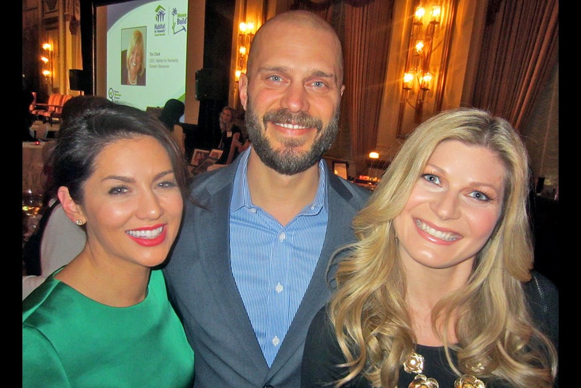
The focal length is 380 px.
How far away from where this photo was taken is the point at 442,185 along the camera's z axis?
4.09ft

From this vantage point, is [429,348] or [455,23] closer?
[429,348]

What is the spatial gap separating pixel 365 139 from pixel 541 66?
9.54ft

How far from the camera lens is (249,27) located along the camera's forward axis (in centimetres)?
794

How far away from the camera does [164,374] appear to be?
1.34 meters

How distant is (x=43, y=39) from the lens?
10875 millimetres

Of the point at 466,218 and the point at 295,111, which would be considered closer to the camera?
the point at 466,218

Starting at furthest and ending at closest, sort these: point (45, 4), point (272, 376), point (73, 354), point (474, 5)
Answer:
point (45, 4)
point (474, 5)
point (272, 376)
point (73, 354)

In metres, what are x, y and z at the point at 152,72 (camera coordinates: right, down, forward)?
(-2.34, -2.06, 6.41)

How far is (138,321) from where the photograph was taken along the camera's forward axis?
1.33m

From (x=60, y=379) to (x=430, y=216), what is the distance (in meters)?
1.22

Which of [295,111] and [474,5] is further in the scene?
[474,5]

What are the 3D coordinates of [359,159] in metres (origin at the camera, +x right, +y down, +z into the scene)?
(1.30, -0.65, 7.16)

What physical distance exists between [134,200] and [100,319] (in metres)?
0.39

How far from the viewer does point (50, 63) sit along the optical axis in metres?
11.0

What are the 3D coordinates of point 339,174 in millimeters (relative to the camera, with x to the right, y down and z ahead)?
(663, -268, 5125)

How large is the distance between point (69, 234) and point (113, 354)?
0.76 metres

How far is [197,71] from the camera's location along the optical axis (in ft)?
20.4

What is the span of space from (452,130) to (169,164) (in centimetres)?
97

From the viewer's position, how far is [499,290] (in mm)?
1364

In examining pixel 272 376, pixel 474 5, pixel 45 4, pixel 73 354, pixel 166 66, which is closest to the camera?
pixel 73 354

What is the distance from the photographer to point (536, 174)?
5031 millimetres

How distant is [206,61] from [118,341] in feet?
21.1
